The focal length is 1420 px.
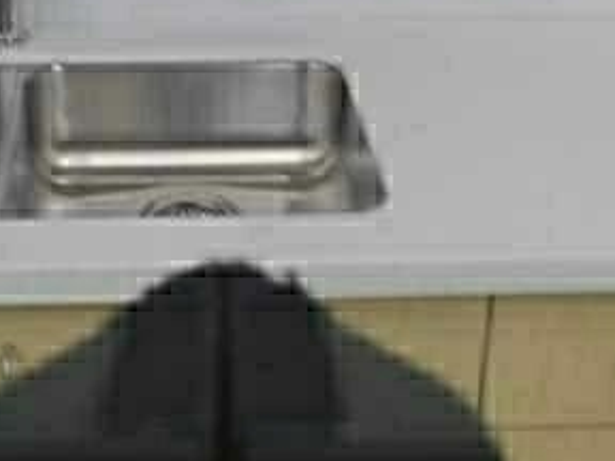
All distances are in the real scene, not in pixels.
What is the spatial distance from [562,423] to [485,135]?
28.1cm

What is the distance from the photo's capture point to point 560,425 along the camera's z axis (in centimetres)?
121.9

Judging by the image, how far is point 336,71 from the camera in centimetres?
147.7

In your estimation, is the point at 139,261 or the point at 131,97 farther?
the point at 131,97

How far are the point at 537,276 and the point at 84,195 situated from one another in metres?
0.561

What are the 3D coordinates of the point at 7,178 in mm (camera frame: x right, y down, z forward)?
(-267, -47, 1258)

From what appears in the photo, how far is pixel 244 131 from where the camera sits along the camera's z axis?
1524 mm

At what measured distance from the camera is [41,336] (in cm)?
112.8

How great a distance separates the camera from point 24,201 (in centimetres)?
137.9

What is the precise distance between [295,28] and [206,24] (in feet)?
0.328

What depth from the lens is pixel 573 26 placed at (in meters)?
1.604

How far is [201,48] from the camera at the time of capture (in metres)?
1.521

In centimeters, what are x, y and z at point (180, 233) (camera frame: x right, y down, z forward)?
(-10.2, 0.2, 113.4)

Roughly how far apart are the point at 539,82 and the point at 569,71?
51mm

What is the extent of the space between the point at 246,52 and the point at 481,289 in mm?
498

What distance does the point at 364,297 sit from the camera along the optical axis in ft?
3.724

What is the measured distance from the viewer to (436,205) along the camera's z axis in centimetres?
119.4

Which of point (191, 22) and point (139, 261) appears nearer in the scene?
point (139, 261)

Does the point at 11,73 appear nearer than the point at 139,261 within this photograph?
No

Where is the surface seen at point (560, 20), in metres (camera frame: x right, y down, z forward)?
(0.285, -0.238, 1.625)

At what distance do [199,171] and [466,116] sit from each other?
1.022ft
